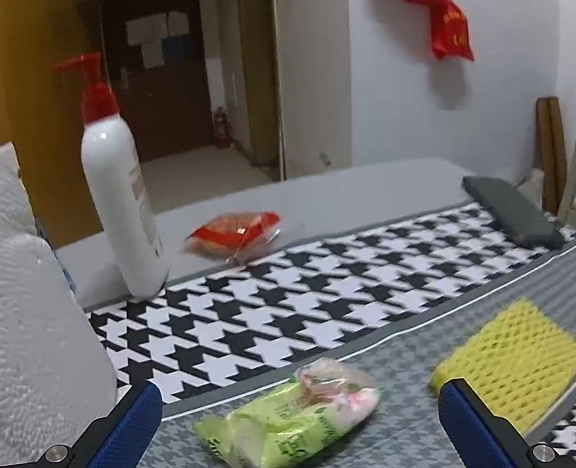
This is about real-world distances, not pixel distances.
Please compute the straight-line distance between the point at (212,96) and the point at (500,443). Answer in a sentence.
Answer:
The distance is about 12.5 feet.
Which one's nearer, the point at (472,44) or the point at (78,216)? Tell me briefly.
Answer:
Going with the point at (472,44).
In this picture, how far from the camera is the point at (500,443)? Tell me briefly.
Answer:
0.2 feet or so.
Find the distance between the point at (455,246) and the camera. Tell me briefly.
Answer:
Around 0.9 feet.
